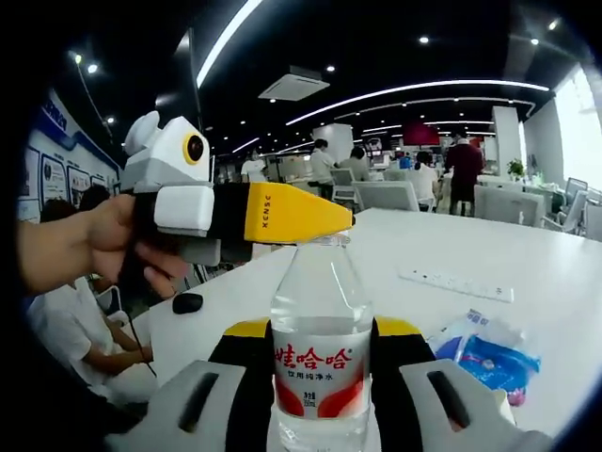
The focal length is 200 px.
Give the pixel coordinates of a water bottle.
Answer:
(321,344)

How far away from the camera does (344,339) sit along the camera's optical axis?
74mm

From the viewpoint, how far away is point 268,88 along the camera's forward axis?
2.78 m

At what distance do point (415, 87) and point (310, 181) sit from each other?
301.1 cm

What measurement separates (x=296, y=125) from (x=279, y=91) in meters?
2.31

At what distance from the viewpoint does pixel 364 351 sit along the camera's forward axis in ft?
0.25

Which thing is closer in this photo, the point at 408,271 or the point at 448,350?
the point at 448,350

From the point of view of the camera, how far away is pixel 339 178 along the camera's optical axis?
2953 mm

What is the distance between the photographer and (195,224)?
70mm

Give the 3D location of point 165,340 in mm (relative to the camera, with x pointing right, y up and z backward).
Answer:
(-344, -251, -297)

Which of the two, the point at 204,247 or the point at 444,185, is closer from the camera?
the point at 204,247

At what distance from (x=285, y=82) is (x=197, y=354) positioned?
3574 millimetres

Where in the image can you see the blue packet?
[489,355]

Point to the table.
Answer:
(555,282)

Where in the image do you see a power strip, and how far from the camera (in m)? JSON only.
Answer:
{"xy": [455, 283], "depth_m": 0.378}

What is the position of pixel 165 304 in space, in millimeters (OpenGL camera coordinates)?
(-451, -223, -430)

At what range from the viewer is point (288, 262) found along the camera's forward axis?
63.5 centimetres

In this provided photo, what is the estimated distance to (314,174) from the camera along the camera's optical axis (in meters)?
3.58

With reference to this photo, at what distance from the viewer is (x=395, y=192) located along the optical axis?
1016 millimetres

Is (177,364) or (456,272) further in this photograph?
(456,272)

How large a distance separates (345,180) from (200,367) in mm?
2950
